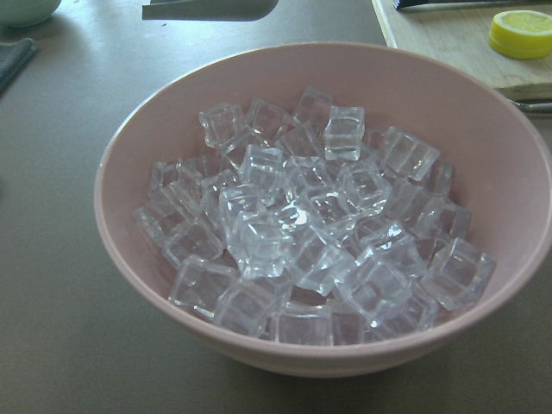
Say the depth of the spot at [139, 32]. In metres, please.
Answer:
Somewhere near 0.469 m.
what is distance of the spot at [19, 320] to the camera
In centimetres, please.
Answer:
Somewhere near 23.1 cm.
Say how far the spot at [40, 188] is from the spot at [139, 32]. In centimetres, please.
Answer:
Roughly 25.4 cm.
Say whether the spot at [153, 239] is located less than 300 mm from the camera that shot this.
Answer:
yes
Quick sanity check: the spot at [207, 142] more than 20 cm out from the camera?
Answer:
yes
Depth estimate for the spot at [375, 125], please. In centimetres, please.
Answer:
Roughly 24.9 cm from the viewpoint.
